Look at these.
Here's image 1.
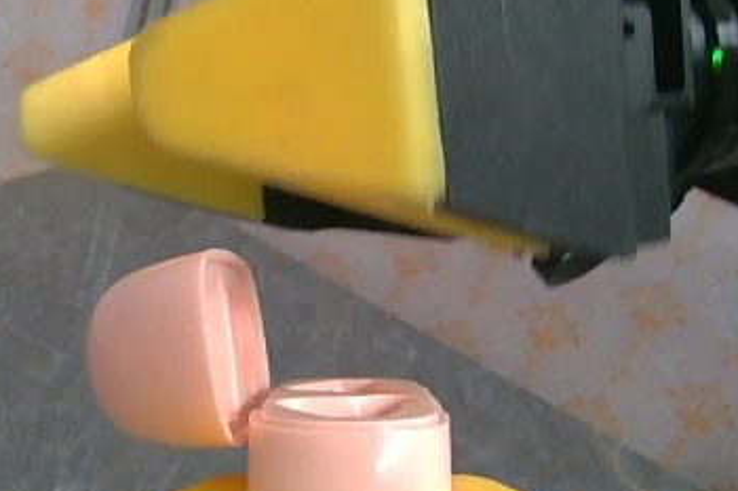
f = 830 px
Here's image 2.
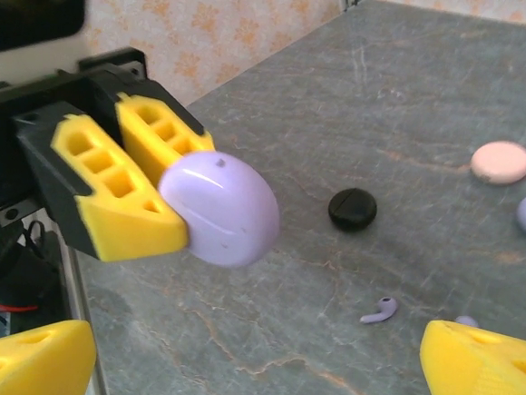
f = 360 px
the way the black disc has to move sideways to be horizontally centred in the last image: left.
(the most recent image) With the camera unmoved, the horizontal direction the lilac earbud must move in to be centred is left.
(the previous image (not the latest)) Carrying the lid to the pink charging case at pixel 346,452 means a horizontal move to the right in the frame.
